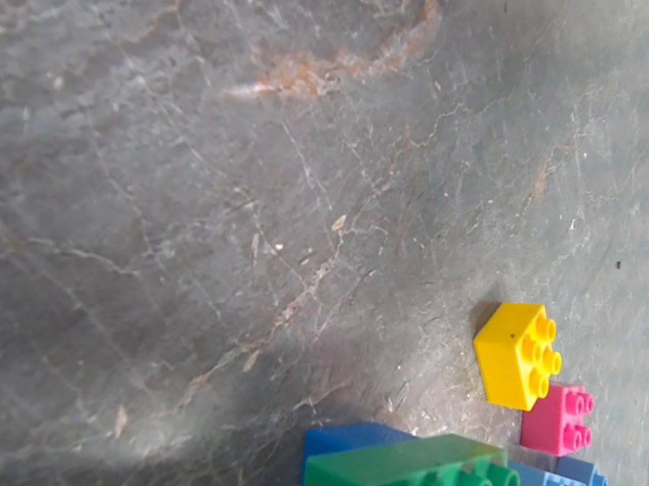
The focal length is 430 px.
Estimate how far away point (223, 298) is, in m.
0.11
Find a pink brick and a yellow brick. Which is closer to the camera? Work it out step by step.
Pink brick: at (553, 425), depth: about 21.5 cm
Yellow brick: at (518, 360), depth: about 17.8 cm
Compare the depths: 17.8 < 21.5
Closer: yellow brick
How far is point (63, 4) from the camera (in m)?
0.08
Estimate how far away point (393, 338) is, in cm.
15.1
